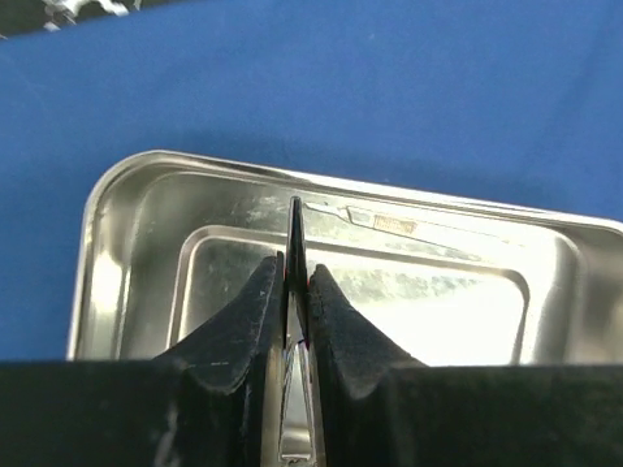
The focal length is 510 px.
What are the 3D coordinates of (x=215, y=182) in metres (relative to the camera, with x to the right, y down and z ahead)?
(-0.046, -0.024, 0.240)

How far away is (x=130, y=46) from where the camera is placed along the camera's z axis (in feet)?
0.756

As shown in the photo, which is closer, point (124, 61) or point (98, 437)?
point (98, 437)

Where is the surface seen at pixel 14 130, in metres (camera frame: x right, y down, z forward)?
(-0.138, -0.048, 0.231)

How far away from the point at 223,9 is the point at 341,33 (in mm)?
56

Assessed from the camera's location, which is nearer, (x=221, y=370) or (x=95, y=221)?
(x=221, y=370)

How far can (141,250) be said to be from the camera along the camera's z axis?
24.1 cm

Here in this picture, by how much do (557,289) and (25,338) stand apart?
26.2cm

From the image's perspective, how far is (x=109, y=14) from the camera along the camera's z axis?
23.0 centimetres

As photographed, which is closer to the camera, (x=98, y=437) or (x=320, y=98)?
(x=98, y=437)

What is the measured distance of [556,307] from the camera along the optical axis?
0.260 metres

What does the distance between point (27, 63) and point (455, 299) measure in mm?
233

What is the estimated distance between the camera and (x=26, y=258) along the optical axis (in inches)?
9.37

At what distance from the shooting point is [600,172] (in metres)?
0.253

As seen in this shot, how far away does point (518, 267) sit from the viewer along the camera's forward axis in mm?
256

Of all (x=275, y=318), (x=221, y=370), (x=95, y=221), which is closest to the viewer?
(x=221, y=370)

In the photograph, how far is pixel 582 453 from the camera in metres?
0.031

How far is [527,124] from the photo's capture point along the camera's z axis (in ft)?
0.811

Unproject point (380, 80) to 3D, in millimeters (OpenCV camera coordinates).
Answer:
(33, -73, 240)

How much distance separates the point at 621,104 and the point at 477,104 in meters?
0.073

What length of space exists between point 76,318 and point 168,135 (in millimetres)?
90

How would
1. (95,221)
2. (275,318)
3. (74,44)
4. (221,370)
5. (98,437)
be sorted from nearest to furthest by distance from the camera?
(98,437) < (221,370) < (275,318) < (95,221) < (74,44)

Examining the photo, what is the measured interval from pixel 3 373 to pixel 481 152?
0.242 metres
